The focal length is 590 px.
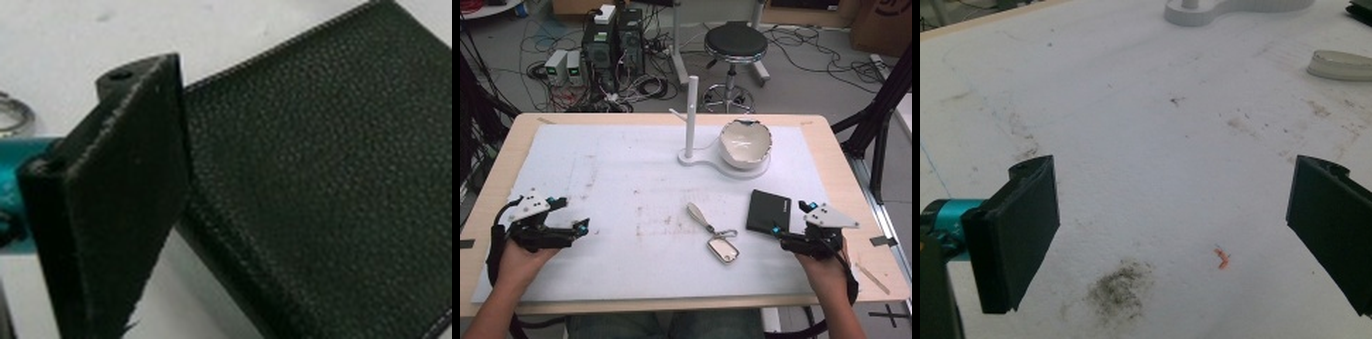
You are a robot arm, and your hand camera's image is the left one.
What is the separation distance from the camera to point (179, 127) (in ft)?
0.37

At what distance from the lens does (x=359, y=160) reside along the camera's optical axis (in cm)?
15.9

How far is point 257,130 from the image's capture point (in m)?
0.17

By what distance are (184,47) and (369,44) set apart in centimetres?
6.4

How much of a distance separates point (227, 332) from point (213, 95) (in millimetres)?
65

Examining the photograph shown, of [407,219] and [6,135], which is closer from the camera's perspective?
[407,219]

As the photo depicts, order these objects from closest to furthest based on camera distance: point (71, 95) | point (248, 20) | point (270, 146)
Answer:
point (270, 146)
point (71, 95)
point (248, 20)

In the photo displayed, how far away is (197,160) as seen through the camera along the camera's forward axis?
159mm

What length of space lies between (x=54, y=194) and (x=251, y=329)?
0.275ft

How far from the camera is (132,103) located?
0.304 feet

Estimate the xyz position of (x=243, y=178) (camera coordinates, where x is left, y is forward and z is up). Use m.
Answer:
(-0.005, 0.156, -0.002)

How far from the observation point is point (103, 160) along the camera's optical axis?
0.274ft

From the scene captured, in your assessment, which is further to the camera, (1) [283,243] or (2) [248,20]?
(2) [248,20]

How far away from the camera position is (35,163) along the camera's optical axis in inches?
3.11

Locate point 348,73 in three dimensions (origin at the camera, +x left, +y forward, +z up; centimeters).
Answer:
(-3.8, 17.9, 3.0)

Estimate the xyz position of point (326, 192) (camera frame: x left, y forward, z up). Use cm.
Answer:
(-2.7, 15.3, -0.6)

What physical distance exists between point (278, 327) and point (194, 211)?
35 millimetres

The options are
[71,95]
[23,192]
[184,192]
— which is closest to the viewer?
[23,192]

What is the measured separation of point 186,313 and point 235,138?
0.153 ft

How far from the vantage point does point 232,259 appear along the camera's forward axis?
0.14 m

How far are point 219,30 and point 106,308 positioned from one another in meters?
0.14

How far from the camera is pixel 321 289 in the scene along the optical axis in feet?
0.45

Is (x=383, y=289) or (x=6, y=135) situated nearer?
(x=383, y=289)
